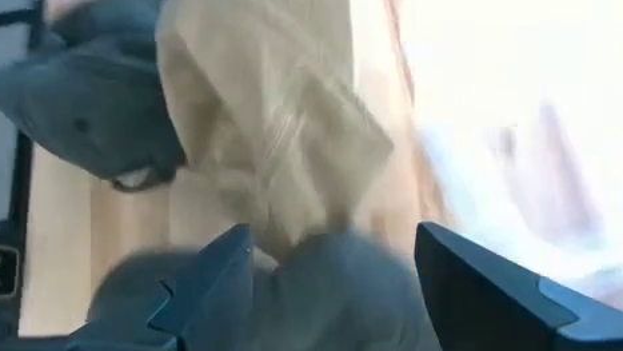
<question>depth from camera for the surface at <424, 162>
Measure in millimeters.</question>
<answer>Approximately 392 mm</answer>
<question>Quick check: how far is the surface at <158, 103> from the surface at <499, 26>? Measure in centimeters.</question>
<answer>Approximately 32.6 cm</answer>
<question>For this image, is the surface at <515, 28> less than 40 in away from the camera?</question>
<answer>Yes</answer>
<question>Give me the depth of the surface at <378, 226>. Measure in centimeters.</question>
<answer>Approximately 37.9 cm</answer>
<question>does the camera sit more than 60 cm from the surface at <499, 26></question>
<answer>No</answer>
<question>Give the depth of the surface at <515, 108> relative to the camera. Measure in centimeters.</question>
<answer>Approximately 39.5 cm</answer>
